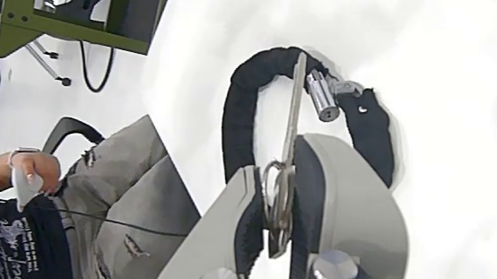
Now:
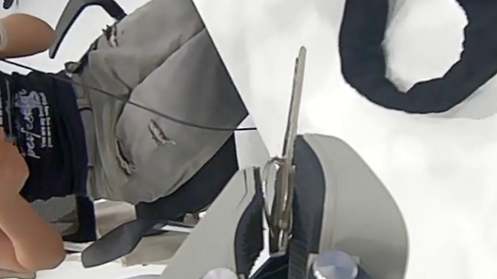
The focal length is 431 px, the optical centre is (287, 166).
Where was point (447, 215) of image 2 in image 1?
out of view
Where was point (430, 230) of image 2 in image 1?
out of view
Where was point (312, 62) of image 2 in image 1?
hidden
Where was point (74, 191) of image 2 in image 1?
out of view
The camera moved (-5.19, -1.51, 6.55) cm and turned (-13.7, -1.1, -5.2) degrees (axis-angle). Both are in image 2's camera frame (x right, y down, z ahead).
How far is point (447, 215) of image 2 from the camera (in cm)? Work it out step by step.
Same point in image 1: out of view, so can't triangulate
Depth by eye ≈ 31.2 cm
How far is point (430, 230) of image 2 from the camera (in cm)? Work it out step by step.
Same point in image 1: out of view, so can't triangulate
Depth by eye ≈ 32.3 cm
